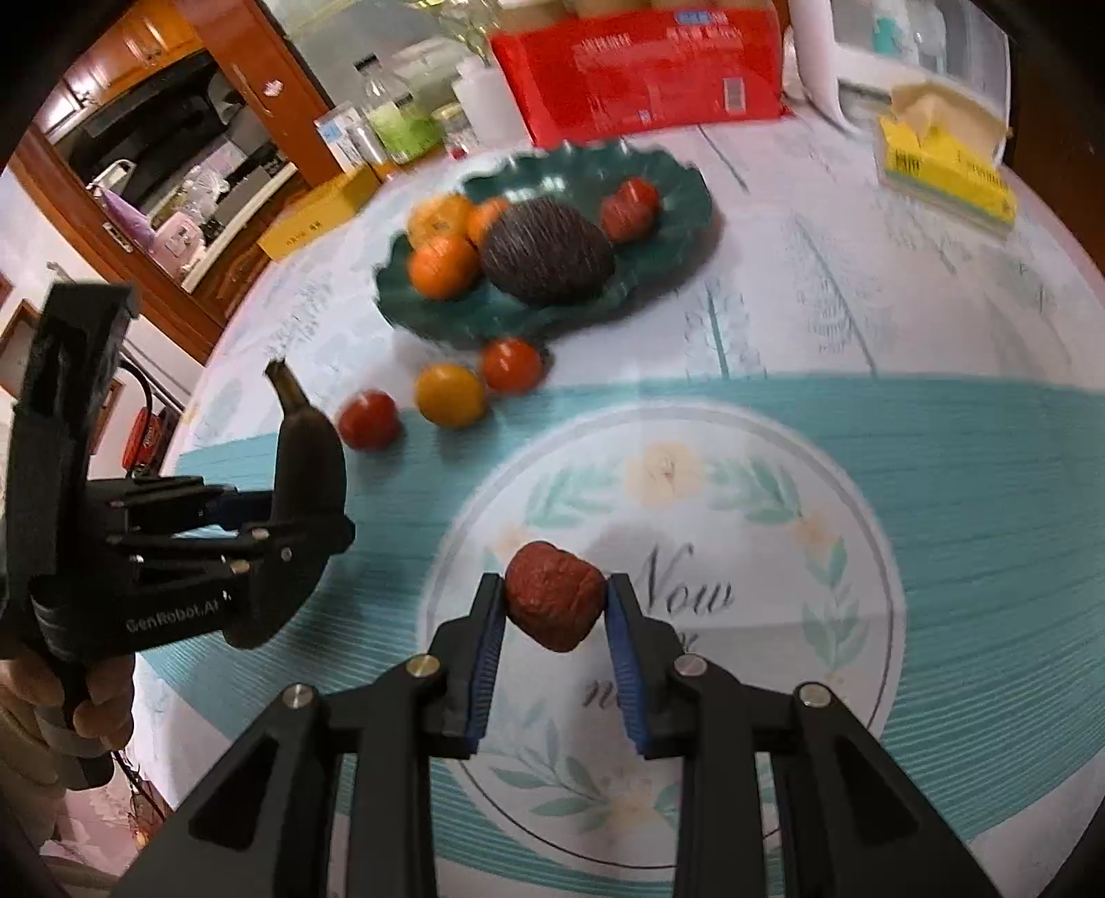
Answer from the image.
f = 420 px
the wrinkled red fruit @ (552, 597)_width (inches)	1.1
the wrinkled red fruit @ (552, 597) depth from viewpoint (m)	0.105
